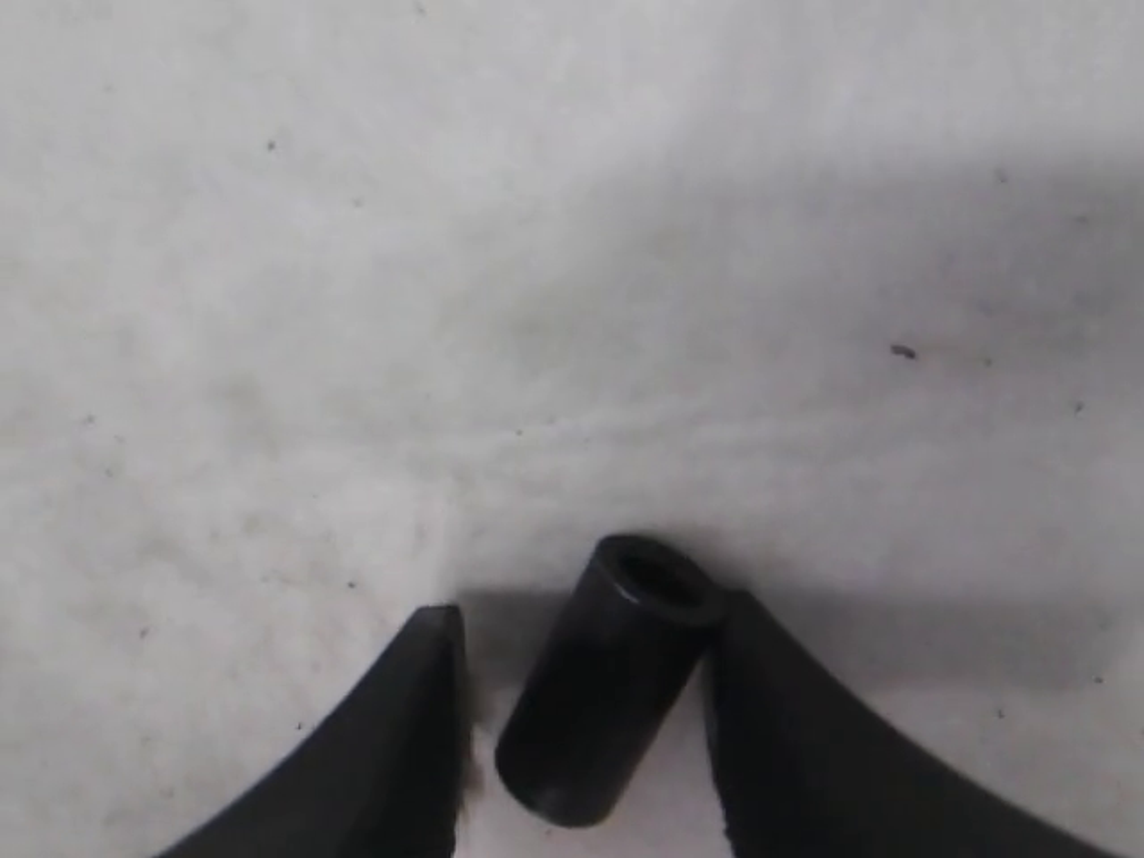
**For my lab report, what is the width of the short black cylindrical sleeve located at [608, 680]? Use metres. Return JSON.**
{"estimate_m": 0.018}

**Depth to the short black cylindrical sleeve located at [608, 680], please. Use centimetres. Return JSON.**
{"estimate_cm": 10.9}

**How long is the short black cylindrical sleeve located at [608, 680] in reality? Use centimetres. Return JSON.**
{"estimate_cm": 3.9}

